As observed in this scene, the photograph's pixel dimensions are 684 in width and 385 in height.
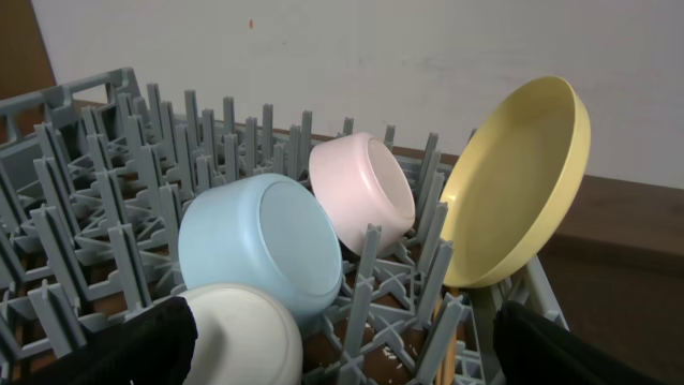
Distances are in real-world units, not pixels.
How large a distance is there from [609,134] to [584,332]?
416 millimetres

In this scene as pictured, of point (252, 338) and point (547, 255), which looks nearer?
point (252, 338)

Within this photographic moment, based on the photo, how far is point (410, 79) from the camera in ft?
1.82

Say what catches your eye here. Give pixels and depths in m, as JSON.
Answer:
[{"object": "cup", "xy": [240, 338], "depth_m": 0.121}, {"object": "rack", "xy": [86, 215], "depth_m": 0.345}]

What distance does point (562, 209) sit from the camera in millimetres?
204

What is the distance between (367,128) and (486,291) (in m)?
0.38

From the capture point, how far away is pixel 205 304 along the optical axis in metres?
0.13

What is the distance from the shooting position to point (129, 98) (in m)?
0.42

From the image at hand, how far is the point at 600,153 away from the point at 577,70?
0.16m

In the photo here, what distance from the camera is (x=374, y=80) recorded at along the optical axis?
56.2cm

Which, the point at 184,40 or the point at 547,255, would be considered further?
the point at 184,40

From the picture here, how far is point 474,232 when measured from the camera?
324 millimetres

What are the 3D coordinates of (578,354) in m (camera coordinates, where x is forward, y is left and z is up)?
(0.065, -0.045, -0.031)

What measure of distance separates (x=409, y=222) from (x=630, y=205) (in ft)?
1.48

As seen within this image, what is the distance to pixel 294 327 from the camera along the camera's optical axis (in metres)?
0.13

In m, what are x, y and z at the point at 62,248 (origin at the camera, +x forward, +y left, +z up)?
(0.240, 0.193, -0.039)

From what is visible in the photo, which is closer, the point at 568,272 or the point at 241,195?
the point at 241,195

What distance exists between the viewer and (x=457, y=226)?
13.77 inches
